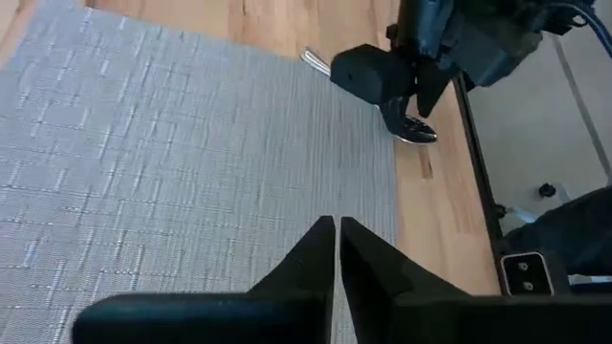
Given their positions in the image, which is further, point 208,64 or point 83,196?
point 208,64

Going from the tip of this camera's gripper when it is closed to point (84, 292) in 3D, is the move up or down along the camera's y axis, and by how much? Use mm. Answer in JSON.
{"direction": "down", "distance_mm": 63}

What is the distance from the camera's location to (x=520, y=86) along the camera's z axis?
197.7 centimetres

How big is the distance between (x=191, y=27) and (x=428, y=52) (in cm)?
23.7

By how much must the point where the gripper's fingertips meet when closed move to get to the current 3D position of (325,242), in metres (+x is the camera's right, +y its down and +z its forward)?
(-0.006, -0.001, -0.026)

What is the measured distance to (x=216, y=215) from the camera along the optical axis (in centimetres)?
25.9

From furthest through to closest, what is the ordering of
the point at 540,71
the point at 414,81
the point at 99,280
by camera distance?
1. the point at 540,71
2. the point at 414,81
3. the point at 99,280

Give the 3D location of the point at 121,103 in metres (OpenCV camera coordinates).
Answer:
(-0.164, -0.063, 0.270)

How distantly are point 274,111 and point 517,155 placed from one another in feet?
6.108

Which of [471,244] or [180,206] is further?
[471,244]

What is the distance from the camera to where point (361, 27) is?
400 millimetres

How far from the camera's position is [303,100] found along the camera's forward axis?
0.328 m

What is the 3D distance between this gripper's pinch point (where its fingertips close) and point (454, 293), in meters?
0.056

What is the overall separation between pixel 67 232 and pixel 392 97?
10.54 inches

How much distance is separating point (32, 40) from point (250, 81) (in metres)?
0.188

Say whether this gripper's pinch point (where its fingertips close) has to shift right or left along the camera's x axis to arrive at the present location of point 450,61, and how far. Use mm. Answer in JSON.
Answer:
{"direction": "right", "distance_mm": 105}

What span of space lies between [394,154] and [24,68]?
348mm

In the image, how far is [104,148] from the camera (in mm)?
252

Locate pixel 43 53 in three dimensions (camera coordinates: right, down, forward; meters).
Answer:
(-0.230, -0.107, 0.266)

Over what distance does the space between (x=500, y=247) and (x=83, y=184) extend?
1.308 ft

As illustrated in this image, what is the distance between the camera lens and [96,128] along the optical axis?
10.06 inches

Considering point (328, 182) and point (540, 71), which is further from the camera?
point (540, 71)

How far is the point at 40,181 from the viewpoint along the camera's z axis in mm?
231

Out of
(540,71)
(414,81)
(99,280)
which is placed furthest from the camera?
(540,71)

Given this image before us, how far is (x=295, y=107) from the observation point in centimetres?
32.1

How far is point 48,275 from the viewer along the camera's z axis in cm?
21.1

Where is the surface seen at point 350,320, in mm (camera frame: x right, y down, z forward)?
(35, 122, 260)
